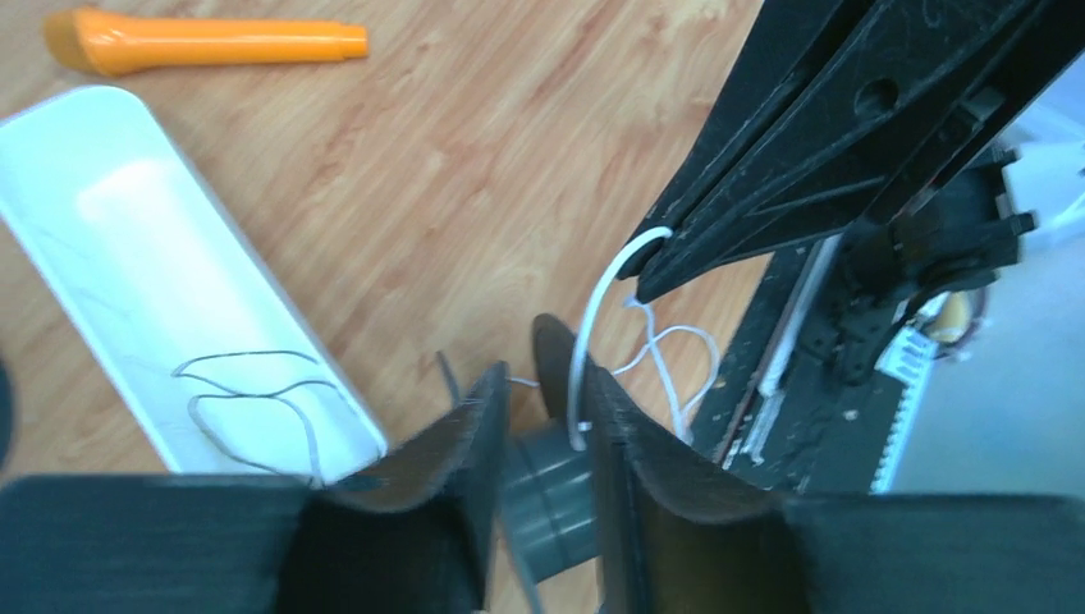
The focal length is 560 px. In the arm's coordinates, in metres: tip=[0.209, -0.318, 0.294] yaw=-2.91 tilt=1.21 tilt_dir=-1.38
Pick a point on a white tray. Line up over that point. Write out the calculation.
White tray: pixel (174, 301)
Going straight down, the gripper lands at: (507, 452)
Error right in the image: about -0.252 m
Error up in the image: about 0.104 m
Image right, in the arm's axes = (cos(yaw), sin(yaw)) = (cos(-2.91), sin(-2.91)) = (-0.973, -0.230)
Image up, in the arm's axes = (-sin(yaw), cos(yaw)) = (0.230, -0.973)
Move = error right * image right + error up * image up = -0.252 * (-0.973, -0.230) + 0.104 * (0.230, -0.973) = (0.269, -0.043) m
New position = tip + move = (0.209, -0.318) + (0.269, -0.043) = (0.478, -0.361) m
Distance to move = sqrt(0.269^2 + (-0.043)^2) = 0.272 m
Lined up to begin with (within 0.02 m)? 0.272 >= 0.02, so no
